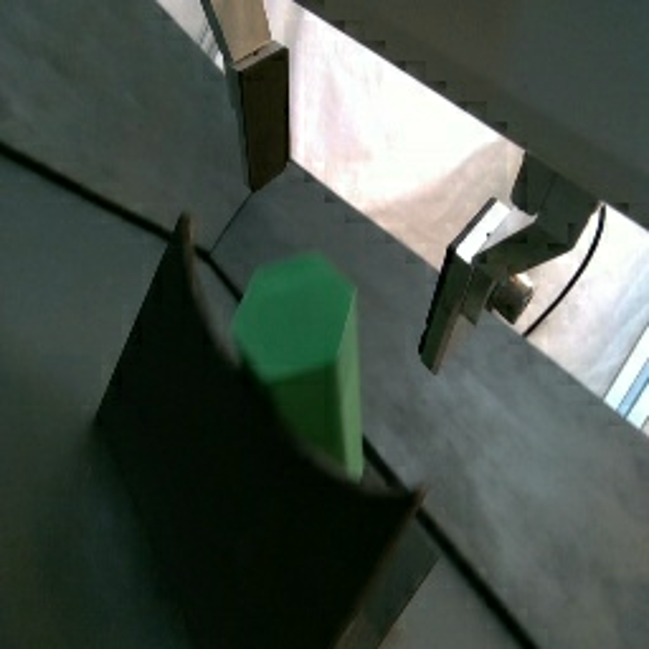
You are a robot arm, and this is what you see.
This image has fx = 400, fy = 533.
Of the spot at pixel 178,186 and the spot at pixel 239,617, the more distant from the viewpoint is the spot at pixel 178,186.
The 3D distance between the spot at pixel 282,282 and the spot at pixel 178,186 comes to 37 centimetres.
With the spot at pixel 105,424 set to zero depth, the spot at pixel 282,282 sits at -3 centimetres.
